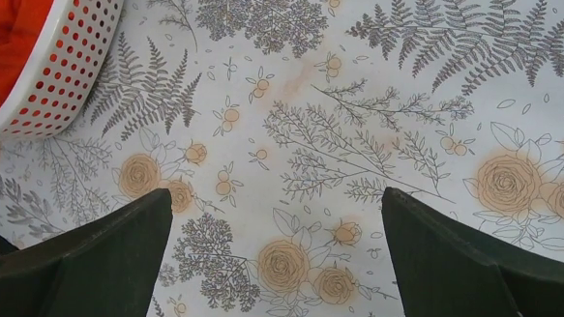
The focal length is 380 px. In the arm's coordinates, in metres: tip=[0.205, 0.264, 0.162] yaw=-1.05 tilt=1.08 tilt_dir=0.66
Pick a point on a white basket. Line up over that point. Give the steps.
White basket: pixel (54, 82)
Where the gripper would land: (327, 209)
Gap right in the picture ≈ -0.205 m
Gap up in the picture ≈ 0.097 m
Picture right, in the arm's axes = (cos(yaw), sin(yaw)) = (cos(-1.05), sin(-1.05)) = (0.498, -0.867)
Picture up, in the arm's axes = (-sin(yaw), cos(yaw)) = (0.867, 0.498)
Move = gap right × picture right + gap up × picture up = -0.205 × (0.498, -0.867) + 0.097 × (0.867, 0.498) = (-0.018, 0.226) m
Target = tip + move = (0.205, 0.264) + (-0.018, 0.226) = (0.187, 0.490) m
Length of the move = √((-0.018)² + 0.226²) = 0.227 m
Lined up before the move (within 0.02 m)? 0.227 ≥ 0.02, so no
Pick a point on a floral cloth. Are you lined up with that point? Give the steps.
Floral cloth: pixel (306, 62)
Where the gripper would land: (327, 209)
Gap right in the picture ≈ -0.015 m
Gap up in the picture ≈ 0.119 m
Picture right, in the arm's axes = (cos(yaw), sin(yaw)) = (cos(-1.05), sin(-1.05)) = (0.498, -0.867)
Picture up, in the arm's axes = (-sin(yaw), cos(yaw)) = (0.867, 0.498)
Move = gap right × picture right + gap up × picture up = -0.015 × (0.498, -0.867) + 0.119 × (0.867, 0.498) = (0.096, 0.072) m
Target = tip + move = (0.205, 0.264) + (0.096, 0.072) = (0.301, 0.336) m
Length of the move = √(0.096² + 0.072²) = 0.120 m
Lined up (within 0.02 m)? 0.120 ≥ 0.02, so no
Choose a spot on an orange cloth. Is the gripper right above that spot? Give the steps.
Orange cloth: pixel (7, 18)
Where the gripper would land: (327, 209)
Gap right in the picture ≈ -0.245 m
Gap up in the picture ≈ 0.150 m
Picture right, in the arm's axes = (cos(yaw), sin(yaw)) = (cos(-1.05), sin(-1.05)) = (0.498, -0.867)
Picture up, in the arm's axes = (-sin(yaw), cos(yaw)) = (0.867, 0.498)
Move = gap right × picture right + gap up × picture up = -0.245 × (0.498, -0.867) + 0.150 × (0.867, 0.498) = (0.008, 0.287) m
Target = tip + move = (0.205, 0.264) + (0.008, 0.287) = (0.213, 0.551) m
Length of the move = √(0.008² + 0.287²) = 0.287 m
Lined up (within 0.02 m)? 0.287 ≥ 0.02, so no
